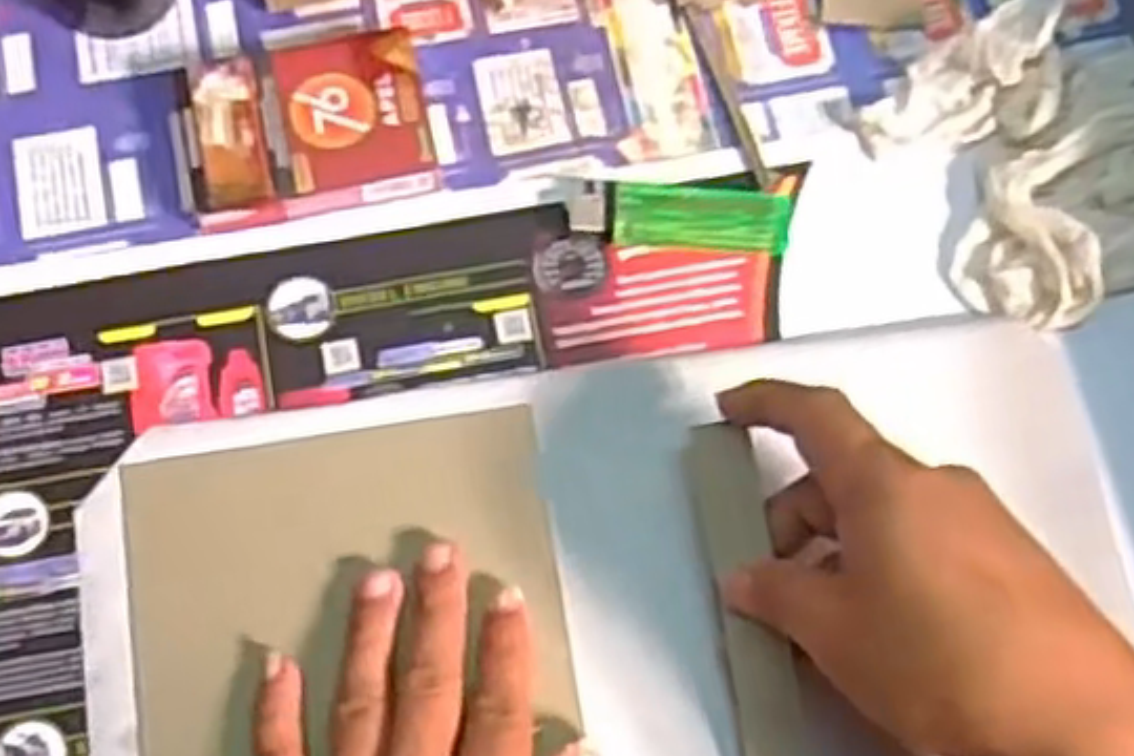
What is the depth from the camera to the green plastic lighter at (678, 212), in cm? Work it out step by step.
Edges: (566, 215), (793, 217)
Physical size parallel to the image plane ~ 8.4 cm
Size in the image = sqrt((793 - 566)**2 + (217 - 215)**2) = 227 px
Focal length ~ 1320 px
Depth = focal length * physical size / size in the image = 1320 * 8.4 / 227 = 48.8 cm
